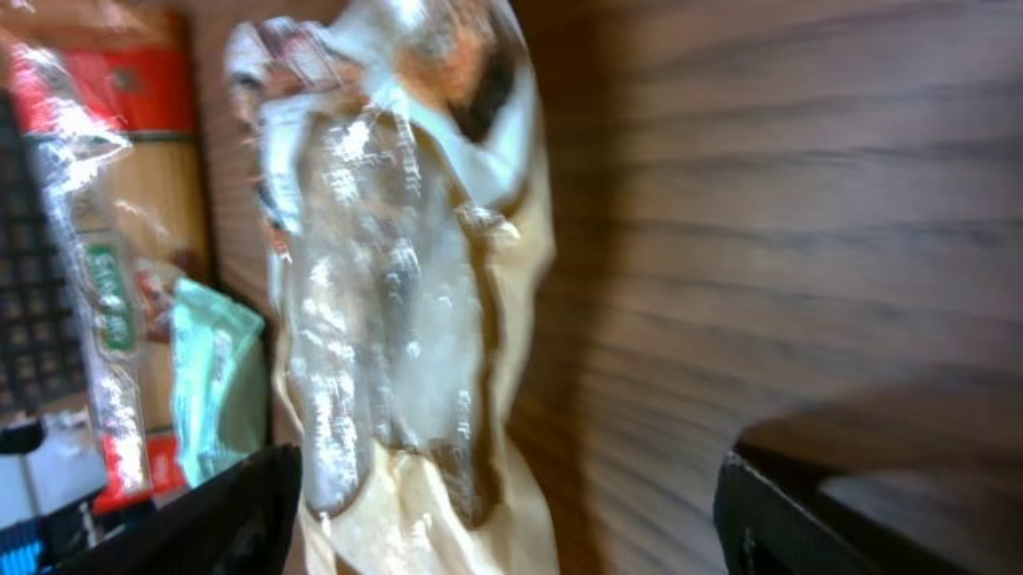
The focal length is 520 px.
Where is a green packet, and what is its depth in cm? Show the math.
Pixel: (221, 392)
Opposite edges: (176, 382), (267, 382)
Span in the image = 267 − 176 = 91 px
Real span ≈ 4.9 cm
Distance = focal length × real span / span in the image = 520 × 4.9 / 91 = 28.0 cm
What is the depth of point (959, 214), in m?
0.069
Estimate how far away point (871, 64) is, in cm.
7.3
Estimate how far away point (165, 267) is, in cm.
29.1
